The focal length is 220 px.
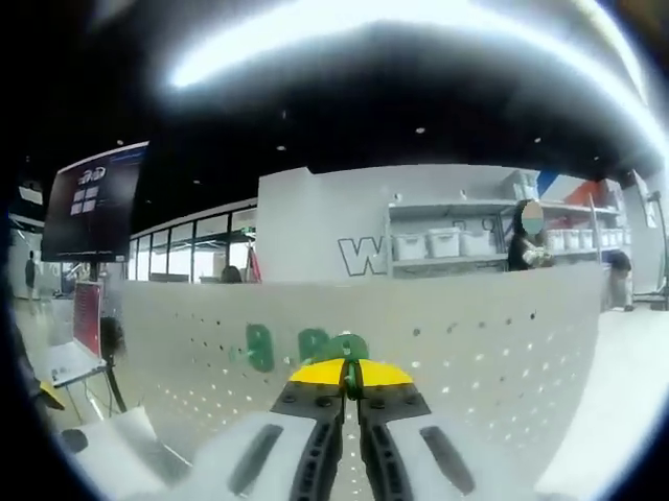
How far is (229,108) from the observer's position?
64.12 inches

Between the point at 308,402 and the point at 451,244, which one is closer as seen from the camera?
the point at 308,402

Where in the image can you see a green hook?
[353, 374]

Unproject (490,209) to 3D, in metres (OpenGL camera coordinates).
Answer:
(1.636, 0.542, -2.111)

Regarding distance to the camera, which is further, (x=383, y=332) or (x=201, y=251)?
(x=201, y=251)

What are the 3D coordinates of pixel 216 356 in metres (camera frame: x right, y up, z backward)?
(-0.132, -0.102, -0.180)

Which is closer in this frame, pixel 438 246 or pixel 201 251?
pixel 438 246

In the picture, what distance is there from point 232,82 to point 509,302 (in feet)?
7.597

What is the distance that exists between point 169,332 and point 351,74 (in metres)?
2.084

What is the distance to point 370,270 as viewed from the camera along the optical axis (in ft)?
8.720

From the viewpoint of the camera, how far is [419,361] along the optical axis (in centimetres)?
14.6

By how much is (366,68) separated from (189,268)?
4800mm

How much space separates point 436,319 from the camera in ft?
0.481

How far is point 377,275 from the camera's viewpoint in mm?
2635

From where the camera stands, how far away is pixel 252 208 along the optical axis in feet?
12.121

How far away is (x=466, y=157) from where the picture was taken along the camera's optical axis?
98.25 inches

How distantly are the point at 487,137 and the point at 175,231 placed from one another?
20.950 feet

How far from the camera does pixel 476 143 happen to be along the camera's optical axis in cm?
220.2
